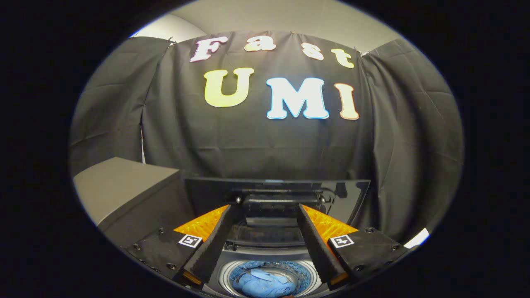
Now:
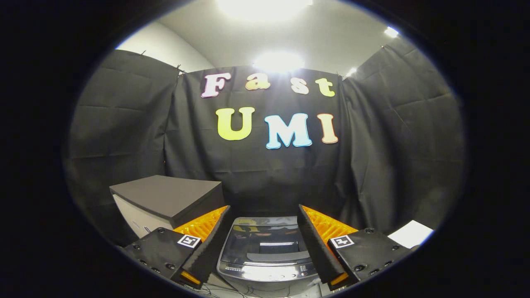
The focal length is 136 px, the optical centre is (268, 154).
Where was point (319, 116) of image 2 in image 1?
[336, 85]
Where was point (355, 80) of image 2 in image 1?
[376, 56]
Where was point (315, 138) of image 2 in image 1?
[332, 110]
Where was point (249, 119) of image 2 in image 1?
[246, 81]
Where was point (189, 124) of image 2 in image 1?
[172, 92]
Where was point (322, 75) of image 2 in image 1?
[338, 47]
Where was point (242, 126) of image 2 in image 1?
[237, 89]
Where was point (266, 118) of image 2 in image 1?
[268, 81]
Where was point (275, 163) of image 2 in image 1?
[279, 139]
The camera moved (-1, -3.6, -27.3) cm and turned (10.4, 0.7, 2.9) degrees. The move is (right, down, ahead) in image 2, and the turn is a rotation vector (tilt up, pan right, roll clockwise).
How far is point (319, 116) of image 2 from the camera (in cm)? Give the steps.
In image 1: (336, 85)
Lens distortion: too large to triangulate
Depth by eye: about 109.1 cm
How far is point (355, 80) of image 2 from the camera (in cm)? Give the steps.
In image 1: (376, 56)
Lens distortion: too large to triangulate
Depth by eye: about 99.4 cm
